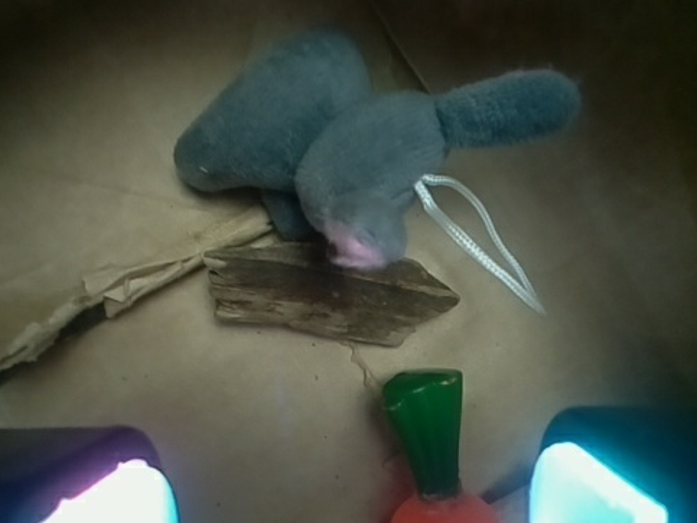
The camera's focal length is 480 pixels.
Does the surface at 169,51 lie beyond 7 centimeters of the camera? -> Yep.
How far away from the viewer does the surface at 149,148 sit, in centimetres? Round it. Digits only. -> 15
Depth reading at the surface at 388,364, in centimetres? Round it. Digits only. -> 16
The surface at 65,406 and the surface at 527,331: which one is nearer to the camera? -> surface at 65,406
What depth would a depth sensor at the camera report for the surface at 32,195, in centimetres? Round it. Digits only. -> 14
